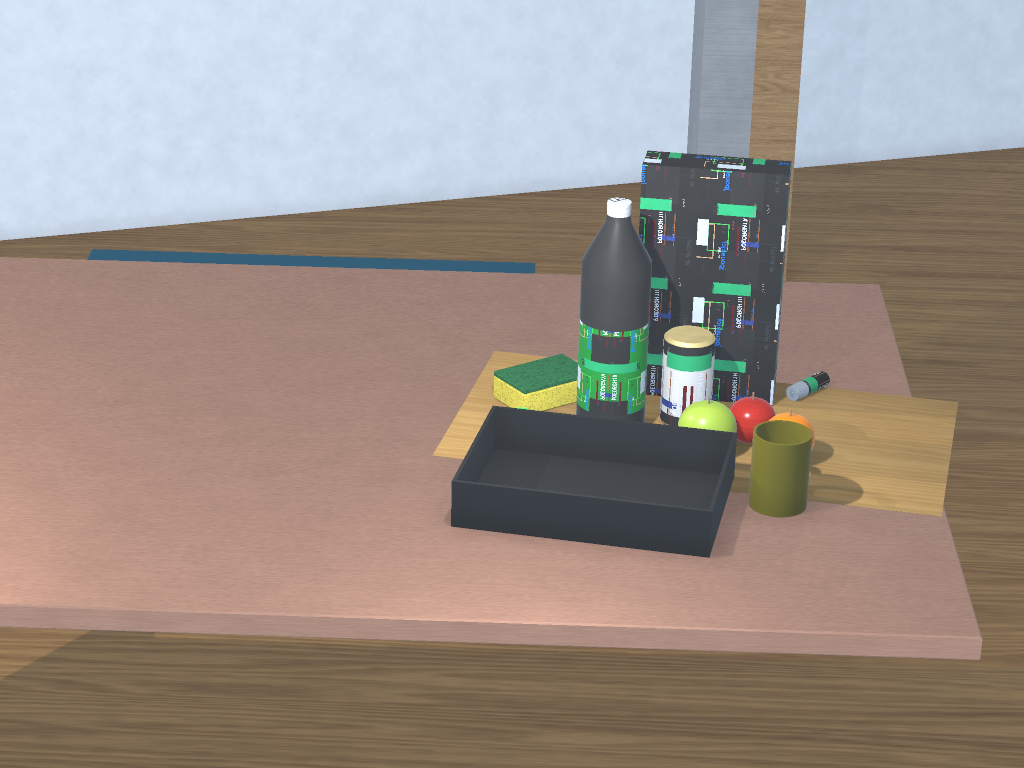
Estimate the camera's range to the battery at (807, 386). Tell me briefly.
The battery at (807, 386) sits 3.23 m from the camera.
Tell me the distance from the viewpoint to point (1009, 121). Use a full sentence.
By my estimate, point (1009, 121) is 6.71 m from the camera.
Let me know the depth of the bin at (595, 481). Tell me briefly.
The depth of the bin at (595, 481) is 2.99 m.
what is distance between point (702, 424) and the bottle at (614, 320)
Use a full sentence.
Measured point to point, point (702, 424) and the bottle at (614, 320) are 0.17 m apart.
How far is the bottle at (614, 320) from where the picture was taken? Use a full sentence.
The distance between the lens and the bottle at (614, 320) is 3.03 m.
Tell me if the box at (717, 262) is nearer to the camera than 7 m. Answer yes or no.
Yes.
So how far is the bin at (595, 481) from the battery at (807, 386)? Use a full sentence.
The segment joining the bin at (595, 481) and the battery at (807, 386) has a length of 0.39 m.
